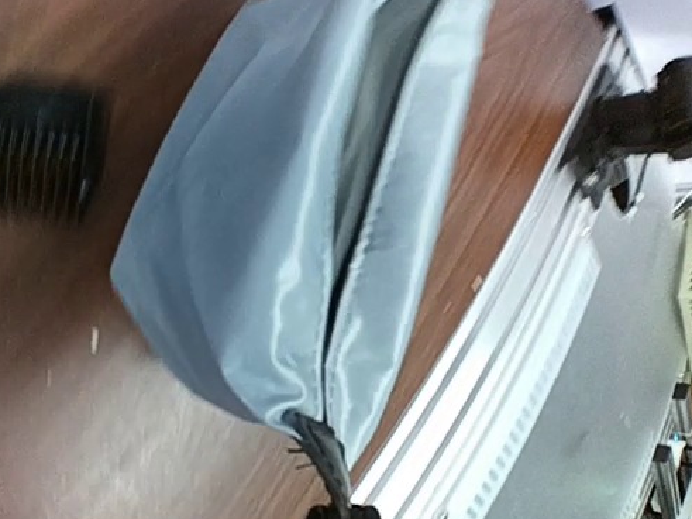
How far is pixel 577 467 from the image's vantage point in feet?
1.294

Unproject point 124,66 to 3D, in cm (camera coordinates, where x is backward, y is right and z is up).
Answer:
(-17.5, -9.3, 8.2)

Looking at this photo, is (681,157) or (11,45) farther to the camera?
(681,157)

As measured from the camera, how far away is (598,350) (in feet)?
1.357

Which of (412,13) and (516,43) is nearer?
(412,13)

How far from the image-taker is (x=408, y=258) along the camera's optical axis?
0.135 metres

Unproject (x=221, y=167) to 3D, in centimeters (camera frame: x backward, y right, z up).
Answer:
(-11.8, -3.2, 2.4)

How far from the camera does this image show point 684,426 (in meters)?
0.627

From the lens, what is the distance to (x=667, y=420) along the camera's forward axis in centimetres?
59.5

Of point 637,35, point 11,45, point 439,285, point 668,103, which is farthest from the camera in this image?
point 637,35

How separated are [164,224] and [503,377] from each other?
0.882 feet

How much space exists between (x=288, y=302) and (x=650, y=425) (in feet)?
2.148

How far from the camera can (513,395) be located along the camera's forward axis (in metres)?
0.324

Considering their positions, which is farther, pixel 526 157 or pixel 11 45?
pixel 526 157

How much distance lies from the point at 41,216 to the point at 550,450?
15.74 inches

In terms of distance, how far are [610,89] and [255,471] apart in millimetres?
523

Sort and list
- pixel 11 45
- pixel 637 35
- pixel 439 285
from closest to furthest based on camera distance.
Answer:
pixel 11 45 < pixel 439 285 < pixel 637 35

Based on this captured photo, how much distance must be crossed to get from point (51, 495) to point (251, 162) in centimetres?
15.6

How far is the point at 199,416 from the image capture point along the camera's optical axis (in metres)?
0.190

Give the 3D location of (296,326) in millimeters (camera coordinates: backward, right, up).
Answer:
(-102, -11, -14)

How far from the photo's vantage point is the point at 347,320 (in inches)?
4.62

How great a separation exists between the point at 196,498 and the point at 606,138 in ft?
1.495

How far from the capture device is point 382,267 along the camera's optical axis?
130 millimetres
